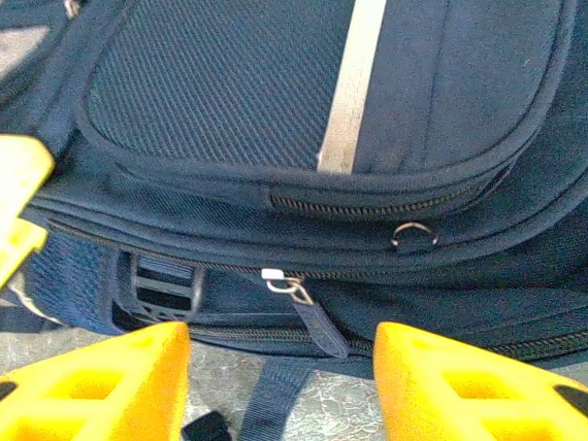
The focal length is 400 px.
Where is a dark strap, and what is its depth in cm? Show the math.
Location: (281, 383)
Endpoints: (251, 394), (290, 411)
Apparent size = √((290 − 251)² + (411 − 394)²) = 43 px
Physical size ≈ 2.6 cm
Depth = focal length × physical size ÷ apparent size = 400 × 2.6 ÷ 43 = 24.2 cm
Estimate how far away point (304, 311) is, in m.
0.138
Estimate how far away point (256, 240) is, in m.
0.131
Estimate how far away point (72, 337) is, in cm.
33.7
